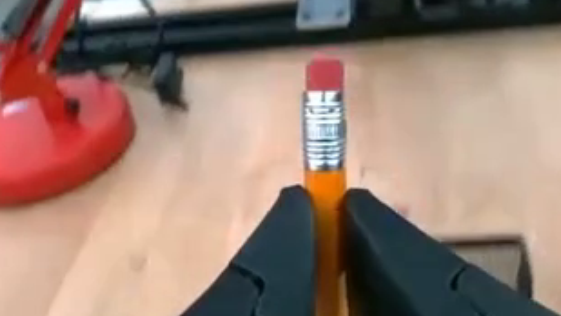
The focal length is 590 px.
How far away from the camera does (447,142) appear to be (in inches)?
15.51

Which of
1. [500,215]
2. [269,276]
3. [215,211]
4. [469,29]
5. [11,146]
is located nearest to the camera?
[269,276]

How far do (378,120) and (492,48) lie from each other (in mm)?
136

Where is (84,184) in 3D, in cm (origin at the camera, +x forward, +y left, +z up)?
(41.8, 13.9, -1.8)

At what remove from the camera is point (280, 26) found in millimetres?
534

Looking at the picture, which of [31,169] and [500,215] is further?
[31,169]

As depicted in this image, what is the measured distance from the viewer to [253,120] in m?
0.45

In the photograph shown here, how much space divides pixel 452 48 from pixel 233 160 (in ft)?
0.71

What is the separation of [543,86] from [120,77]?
0.35m

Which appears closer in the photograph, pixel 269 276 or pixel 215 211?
pixel 269 276

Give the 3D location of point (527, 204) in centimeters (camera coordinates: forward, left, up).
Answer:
(34.0, -14.1, -2.6)

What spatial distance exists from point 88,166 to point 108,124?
0.121 feet

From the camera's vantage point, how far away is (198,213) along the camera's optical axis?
375mm

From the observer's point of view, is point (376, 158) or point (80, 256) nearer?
point (80, 256)

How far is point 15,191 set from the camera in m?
0.40

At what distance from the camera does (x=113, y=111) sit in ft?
1.46

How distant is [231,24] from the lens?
56.2cm

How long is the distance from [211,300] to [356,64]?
442 mm

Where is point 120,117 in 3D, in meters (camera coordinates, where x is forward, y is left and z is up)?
(0.442, 0.121, 0.031)

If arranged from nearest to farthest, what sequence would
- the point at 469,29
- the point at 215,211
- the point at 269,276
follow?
1. the point at 269,276
2. the point at 215,211
3. the point at 469,29

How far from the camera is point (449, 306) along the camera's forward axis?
6.6cm

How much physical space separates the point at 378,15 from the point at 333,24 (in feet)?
0.14

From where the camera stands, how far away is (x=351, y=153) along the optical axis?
40.0 centimetres
